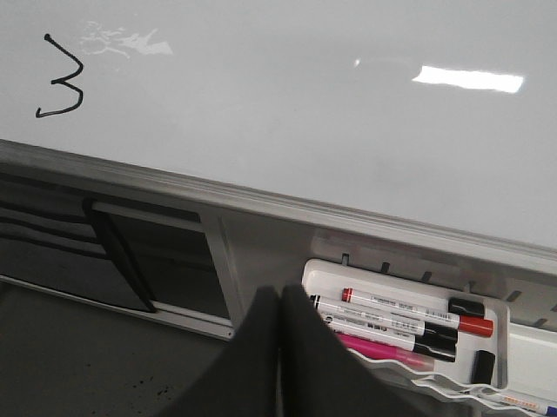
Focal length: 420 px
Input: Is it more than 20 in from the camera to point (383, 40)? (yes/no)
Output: no
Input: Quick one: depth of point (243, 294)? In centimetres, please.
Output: 55.9 cm
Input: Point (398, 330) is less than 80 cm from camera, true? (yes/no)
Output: yes
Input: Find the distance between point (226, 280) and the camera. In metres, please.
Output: 0.525 m
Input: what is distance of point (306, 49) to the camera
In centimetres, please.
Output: 28.6 cm
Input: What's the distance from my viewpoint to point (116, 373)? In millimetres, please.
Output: 1072 mm
